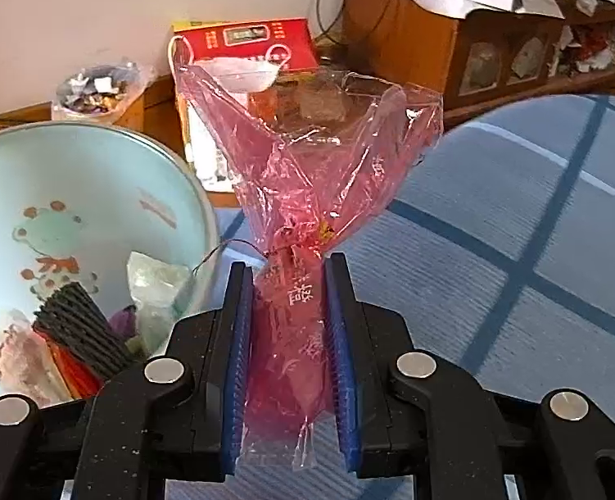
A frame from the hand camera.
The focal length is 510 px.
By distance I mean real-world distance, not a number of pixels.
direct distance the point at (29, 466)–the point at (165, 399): 2.4 centimeters
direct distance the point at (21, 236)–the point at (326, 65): 127.9 centimeters
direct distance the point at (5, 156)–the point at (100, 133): 7.6 centimeters
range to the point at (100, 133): 31.1 centimeters
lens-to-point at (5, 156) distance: 30.7 centimeters
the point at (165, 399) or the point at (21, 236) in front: The point at (165, 399)
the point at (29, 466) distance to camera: 6.1 centimeters
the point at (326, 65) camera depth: 147.3 centimeters
